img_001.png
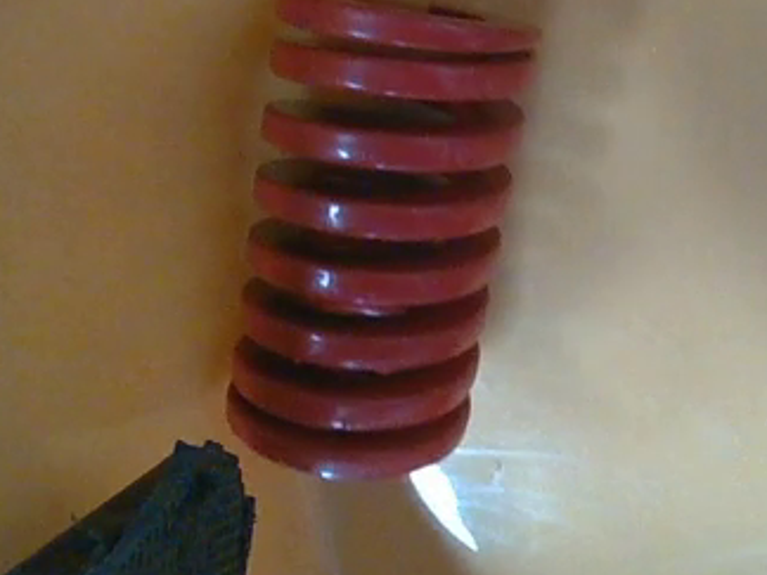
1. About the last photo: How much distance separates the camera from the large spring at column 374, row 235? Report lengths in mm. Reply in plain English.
The large spring at column 374, row 235 has a depth from the camera of 102 millimetres.
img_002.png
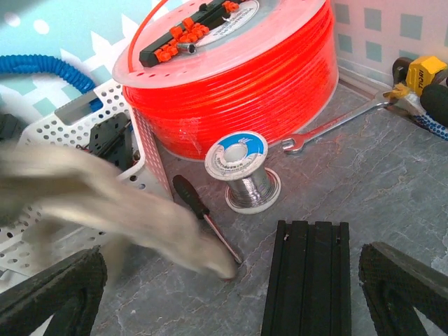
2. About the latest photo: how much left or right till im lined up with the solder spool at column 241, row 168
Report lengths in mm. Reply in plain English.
With respect to the gripper tips, the lateral displacement of the solder spool at column 241, row 168 is 14 millimetres to the right.
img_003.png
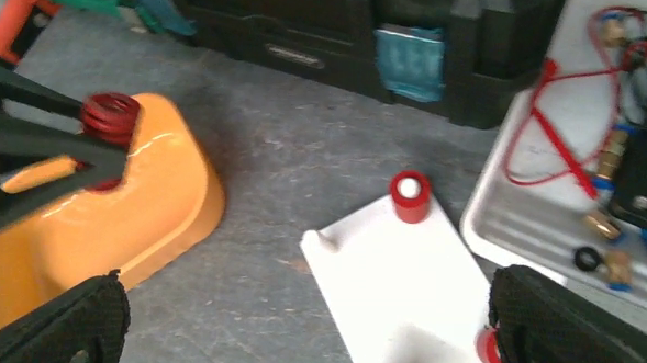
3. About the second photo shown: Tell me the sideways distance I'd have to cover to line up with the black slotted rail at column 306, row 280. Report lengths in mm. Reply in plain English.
The left/right gap between the gripper fingers and the black slotted rail at column 306, row 280 measures 63 millimetres to the right.
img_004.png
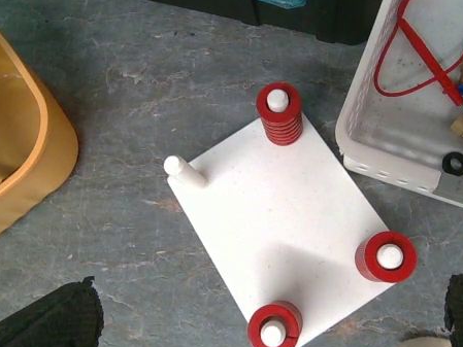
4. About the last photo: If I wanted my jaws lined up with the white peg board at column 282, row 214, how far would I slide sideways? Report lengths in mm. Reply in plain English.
Seen from the wrist camera, the white peg board at column 282, row 214 is offset from the fingertips by 14 millimetres to the right.
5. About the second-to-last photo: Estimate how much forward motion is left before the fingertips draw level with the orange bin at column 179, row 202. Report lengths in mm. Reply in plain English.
Depth-wise, along the approach, the orange bin at column 179, row 202 lies in front of the fingers by 291 millimetres.
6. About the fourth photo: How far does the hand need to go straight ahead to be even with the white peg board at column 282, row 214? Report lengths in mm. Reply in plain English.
The forward offset of the white peg board at column 282, row 214 from the gripper's fingertips along the tool axis is 178 millimetres.
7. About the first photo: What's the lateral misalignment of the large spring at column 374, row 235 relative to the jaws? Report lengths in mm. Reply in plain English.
The side-to-side move that centers the gripper on the large spring at column 374, row 235 is 17 millimetres to the left.
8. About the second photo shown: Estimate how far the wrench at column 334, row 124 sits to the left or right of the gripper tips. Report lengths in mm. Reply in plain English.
Relative to the jaws, the side-to-side position of the wrench at column 334, row 124 is 130 millimetres to the right.
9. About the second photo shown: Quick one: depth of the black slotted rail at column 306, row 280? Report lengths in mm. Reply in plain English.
The camera is separated from the black slotted rail at column 306, row 280 by 210 millimetres.
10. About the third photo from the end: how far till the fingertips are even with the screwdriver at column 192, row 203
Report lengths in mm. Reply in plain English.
The approach depth from the fingertips to the screwdriver at column 192, row 203 is about 188 millimetres.
